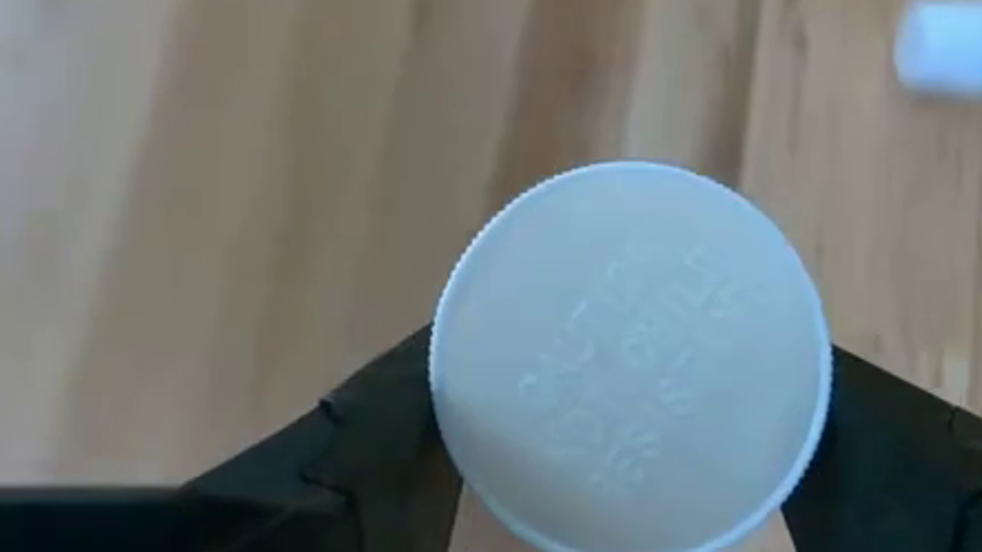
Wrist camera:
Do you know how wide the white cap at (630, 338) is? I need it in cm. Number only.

4.4

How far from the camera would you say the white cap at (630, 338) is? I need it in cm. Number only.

7.9

